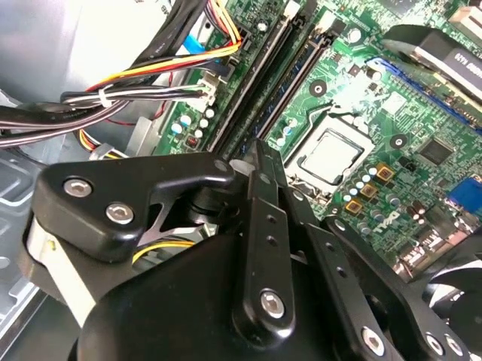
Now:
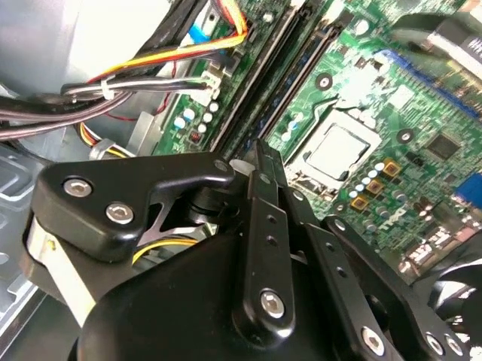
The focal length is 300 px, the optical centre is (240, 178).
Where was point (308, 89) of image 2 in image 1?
[302, 96]
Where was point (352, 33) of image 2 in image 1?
[345, 41]
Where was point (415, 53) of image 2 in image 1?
[406, 62]
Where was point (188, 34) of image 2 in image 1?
[183, 45]
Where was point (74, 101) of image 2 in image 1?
[73, 109]
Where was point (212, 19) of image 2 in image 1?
[207, 27]
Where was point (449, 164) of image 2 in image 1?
[442, 168]
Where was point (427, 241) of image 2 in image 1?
[420, 244]
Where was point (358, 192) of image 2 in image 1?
[352, 196]
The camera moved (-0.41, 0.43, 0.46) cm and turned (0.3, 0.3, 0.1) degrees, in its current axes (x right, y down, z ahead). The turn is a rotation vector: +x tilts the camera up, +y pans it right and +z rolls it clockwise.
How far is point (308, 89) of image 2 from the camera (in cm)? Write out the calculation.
In image 1: (302, 96)
Lens distortion: small
With the camera's turn undone = (302, 96) rotated by (-0.3, -0.3, -0.1) degrees = (300, 98)
Disparity in y = 98 - 89 = 9 px, too small to triangulate
Depth ~ 20.5 cm
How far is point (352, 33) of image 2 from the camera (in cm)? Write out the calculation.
In image 1: (345, 41)
Lens distortion: small
With the camera's turn undone = (345, 41) rotated by (-0.3, -0.3, -0.1) degrees = (343, 43)
Disparity in y = 43 - 33 = 10 px
Pixels from centre = 43 - 178 = -135 px
Depth = (focal length * move down - pixels from centre * move ahead) / disparity = (300 * 0.43 - (-135) * 0.46) / 10 = (129 - (-62.1)) / 10 = 191.1 / 10 = 19.1 cm
